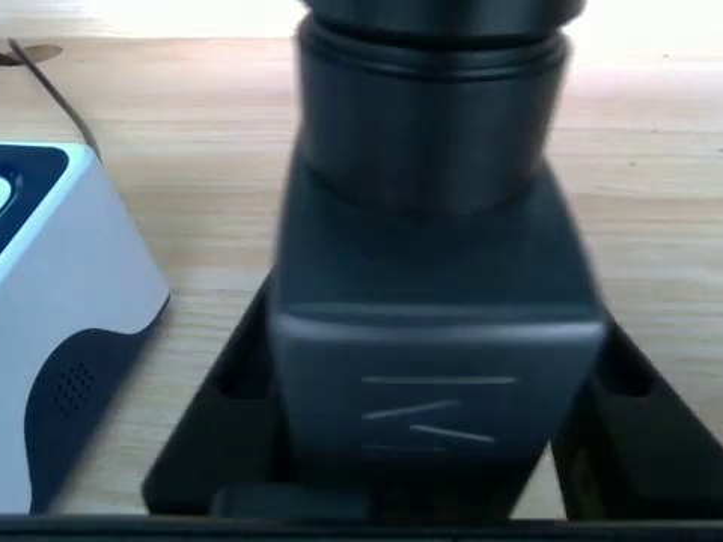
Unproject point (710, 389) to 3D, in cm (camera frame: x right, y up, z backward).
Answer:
(10.6, -3.6, -14.4)

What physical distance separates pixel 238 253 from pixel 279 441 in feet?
0.46

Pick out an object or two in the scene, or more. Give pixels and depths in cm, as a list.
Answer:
- dark bottle (433,301): 5.8 cm

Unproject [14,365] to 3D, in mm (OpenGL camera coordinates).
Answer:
(-81, -22, -117)

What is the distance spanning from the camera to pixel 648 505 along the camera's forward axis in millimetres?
63

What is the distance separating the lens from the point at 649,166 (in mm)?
224

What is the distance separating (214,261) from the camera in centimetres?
20.4

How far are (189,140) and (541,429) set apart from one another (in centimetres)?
26.1

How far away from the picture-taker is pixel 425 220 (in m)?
0.07

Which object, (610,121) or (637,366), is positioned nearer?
(637,366)

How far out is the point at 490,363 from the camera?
0.06 metres

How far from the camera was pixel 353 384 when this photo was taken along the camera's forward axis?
6.2cm

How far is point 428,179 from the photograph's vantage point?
6.2 centimetres

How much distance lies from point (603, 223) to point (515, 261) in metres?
0.16

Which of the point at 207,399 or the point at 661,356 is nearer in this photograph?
the point at 207,399

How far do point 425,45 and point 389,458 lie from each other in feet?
0.18

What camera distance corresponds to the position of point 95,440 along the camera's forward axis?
0.15 m

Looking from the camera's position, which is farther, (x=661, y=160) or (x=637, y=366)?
(x=661, y=160)
